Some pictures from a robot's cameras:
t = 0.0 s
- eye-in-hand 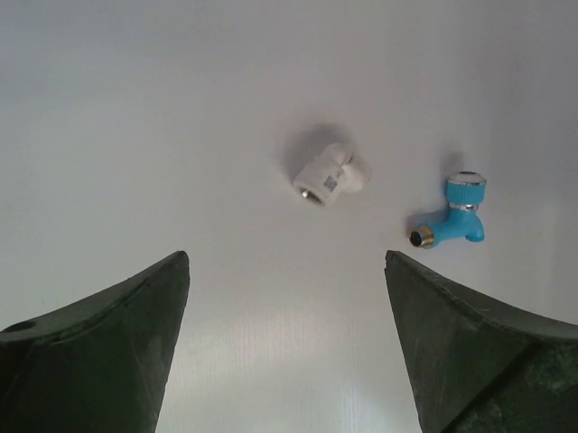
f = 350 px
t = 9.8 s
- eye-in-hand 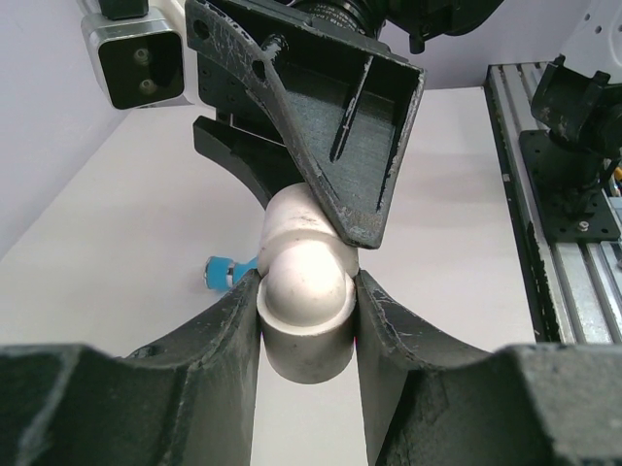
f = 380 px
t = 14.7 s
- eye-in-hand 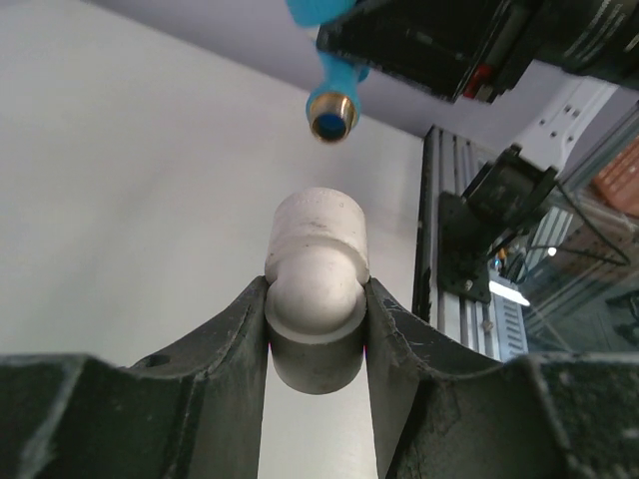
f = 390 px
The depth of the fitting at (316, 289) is 11.5 cm.
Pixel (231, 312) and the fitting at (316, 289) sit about 2.5 cm from each other.
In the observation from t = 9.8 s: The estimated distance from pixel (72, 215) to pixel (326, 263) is 61.3 cm.
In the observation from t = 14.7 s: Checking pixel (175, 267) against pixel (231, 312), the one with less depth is pixel (231, 312).
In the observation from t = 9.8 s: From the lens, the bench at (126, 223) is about 55.6 cm away.
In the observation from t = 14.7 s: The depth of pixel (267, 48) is 71.1 cm.
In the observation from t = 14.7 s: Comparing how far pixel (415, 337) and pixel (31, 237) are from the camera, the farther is pixel (31, 237).
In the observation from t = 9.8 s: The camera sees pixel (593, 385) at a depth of 3.2 cm.
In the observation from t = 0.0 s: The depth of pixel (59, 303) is 23.6 cm.
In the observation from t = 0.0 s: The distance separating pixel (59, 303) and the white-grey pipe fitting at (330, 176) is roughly 21.4 cm.
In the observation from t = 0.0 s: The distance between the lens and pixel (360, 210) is 34.1 cm.
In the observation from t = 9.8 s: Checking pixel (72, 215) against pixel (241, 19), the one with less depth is pixel (241, 19).
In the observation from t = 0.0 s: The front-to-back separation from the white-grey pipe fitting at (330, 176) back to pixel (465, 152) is 11.9 cm.
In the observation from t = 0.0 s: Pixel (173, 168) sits 25.9 cm from the camera.
